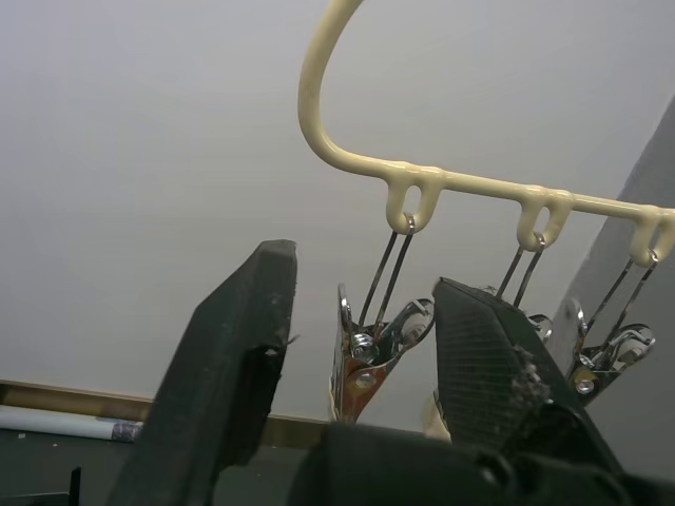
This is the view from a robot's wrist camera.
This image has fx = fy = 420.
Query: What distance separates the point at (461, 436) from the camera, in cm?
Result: The picture puts the point at (461, 436) at a depth of 8 cm.
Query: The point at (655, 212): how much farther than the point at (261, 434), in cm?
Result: The range offset of the point at (655, 212) beyond the point at (261, 434) is 16 cm.
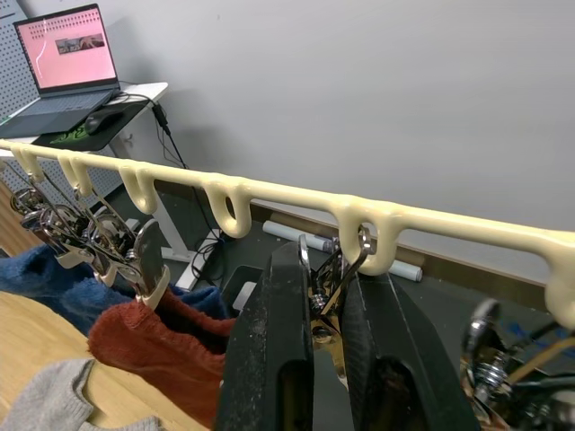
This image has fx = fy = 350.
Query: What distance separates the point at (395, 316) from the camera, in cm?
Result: The picture puts the point at (395, 316) at a depth of 7 cm.
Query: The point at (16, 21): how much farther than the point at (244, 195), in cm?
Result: The range offset of the point at (16, 21) beyond the point at (244, 195) is 105 cm.
